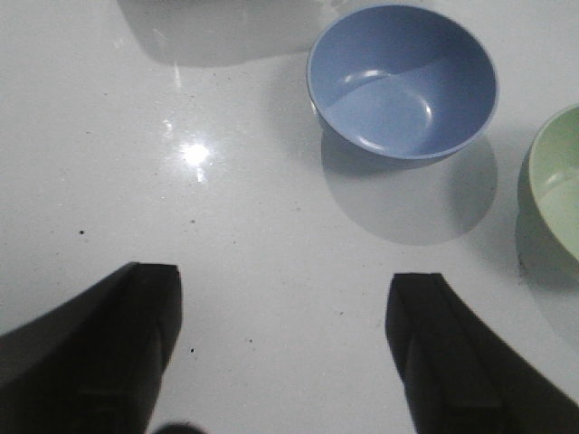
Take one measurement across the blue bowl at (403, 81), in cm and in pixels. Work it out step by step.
Real size ≈ 13.2 cm
Edge pixels: (318, 39), (485, 126)
Apparent size = √((485 − 318)² + (126 − 39)²) = 188 px
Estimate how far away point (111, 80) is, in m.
0.373
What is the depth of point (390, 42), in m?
0.358
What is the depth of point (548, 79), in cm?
38.2
